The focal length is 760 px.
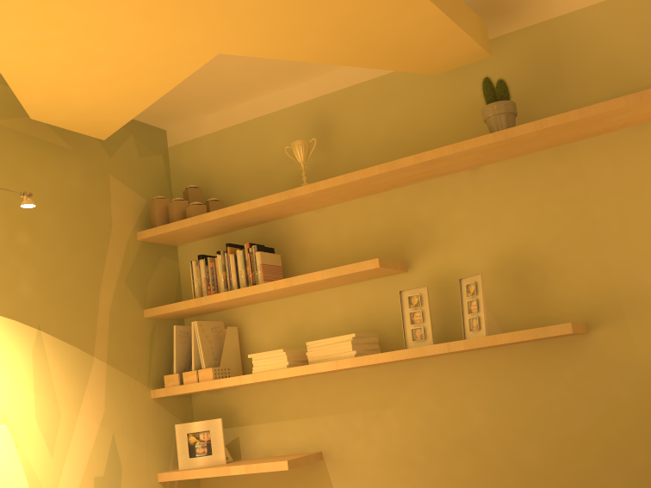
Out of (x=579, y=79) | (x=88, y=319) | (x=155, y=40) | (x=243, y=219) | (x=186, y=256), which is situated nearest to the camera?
(x=155, y=40)

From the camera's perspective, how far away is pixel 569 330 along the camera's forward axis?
9.24ft

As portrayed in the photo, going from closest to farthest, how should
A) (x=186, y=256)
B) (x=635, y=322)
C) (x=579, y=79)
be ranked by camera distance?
(x=635, y=322), (x=579, y=79), (x=186, y=256)

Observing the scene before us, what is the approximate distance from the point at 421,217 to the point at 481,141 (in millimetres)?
552

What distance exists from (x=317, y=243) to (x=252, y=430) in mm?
997

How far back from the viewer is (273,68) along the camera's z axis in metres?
3.70

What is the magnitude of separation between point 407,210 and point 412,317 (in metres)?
0.53

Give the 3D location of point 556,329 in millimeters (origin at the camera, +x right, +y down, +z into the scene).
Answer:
(874, 322, 2839)

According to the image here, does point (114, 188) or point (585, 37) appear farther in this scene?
point (114, 188)

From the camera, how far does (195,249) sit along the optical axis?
13.6 feet

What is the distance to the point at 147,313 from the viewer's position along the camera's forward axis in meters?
3.87

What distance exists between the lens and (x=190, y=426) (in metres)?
3.74

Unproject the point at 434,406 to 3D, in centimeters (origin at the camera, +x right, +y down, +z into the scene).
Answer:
(48, 72, 337)

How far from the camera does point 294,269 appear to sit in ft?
12.5

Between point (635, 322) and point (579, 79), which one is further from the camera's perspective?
point (579, 79)

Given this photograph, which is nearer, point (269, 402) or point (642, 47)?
point (642, 47)

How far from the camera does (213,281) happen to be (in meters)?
3.77

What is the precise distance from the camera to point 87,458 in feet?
11.1

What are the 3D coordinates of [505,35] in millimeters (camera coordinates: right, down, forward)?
(806, -931, 3381)

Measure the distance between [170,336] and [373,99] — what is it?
1.60 m

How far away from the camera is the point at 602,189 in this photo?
10.2 feet

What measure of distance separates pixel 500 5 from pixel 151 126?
6.51 ft

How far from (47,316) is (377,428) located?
1539 millimetres
